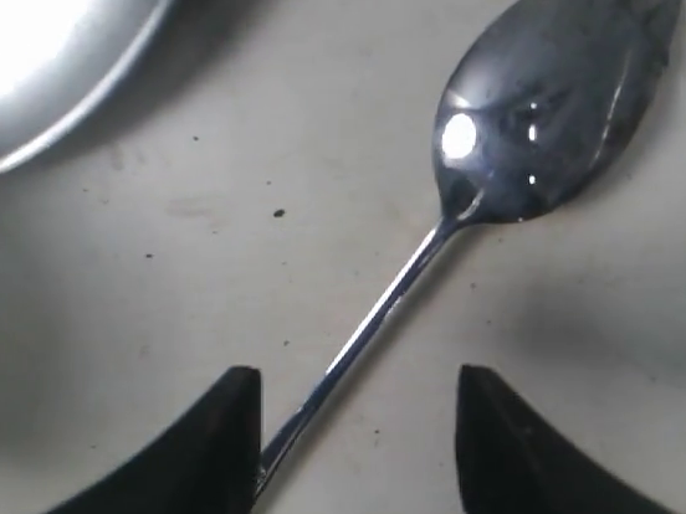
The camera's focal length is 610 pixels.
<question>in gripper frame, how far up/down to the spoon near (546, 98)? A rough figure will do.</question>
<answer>up: 6 cm</answer>
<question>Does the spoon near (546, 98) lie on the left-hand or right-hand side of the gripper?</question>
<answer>right</answer>
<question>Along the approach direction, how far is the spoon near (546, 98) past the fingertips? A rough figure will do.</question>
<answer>3 cm</answer>
